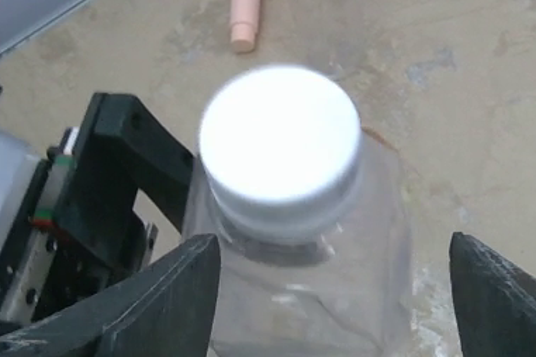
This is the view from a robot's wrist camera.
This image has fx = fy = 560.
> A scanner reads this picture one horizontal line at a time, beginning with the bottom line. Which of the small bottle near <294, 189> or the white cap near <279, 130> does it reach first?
the small bottle
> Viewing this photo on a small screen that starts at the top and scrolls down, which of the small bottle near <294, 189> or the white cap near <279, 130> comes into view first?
the white cap
